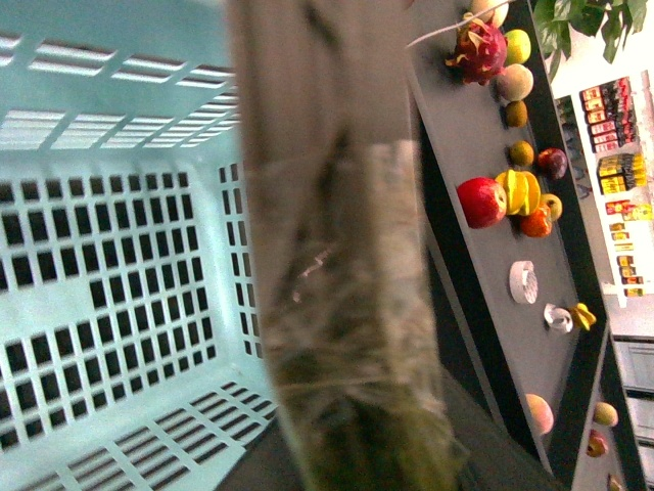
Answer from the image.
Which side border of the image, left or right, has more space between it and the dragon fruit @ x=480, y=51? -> left
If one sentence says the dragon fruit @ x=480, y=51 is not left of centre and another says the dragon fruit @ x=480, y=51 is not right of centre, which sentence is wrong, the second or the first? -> the second
